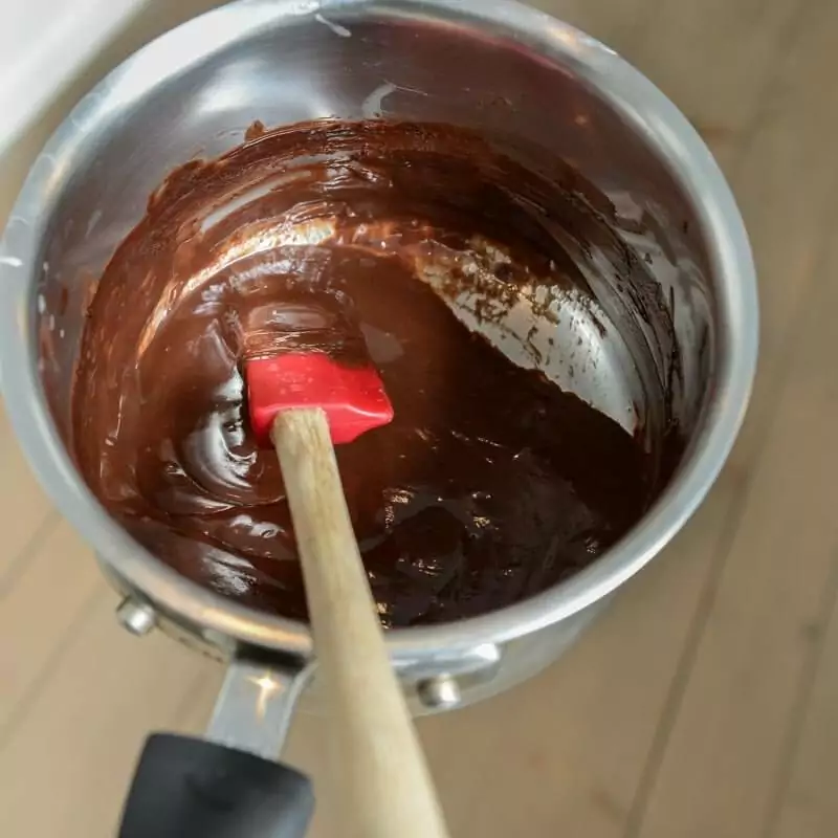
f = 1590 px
Query: Judging by the image, how wide do you think the melted chocolate is in millimeters? Roughly is fine. Tell me briefly.
Result: Approximately 153 millimeters.
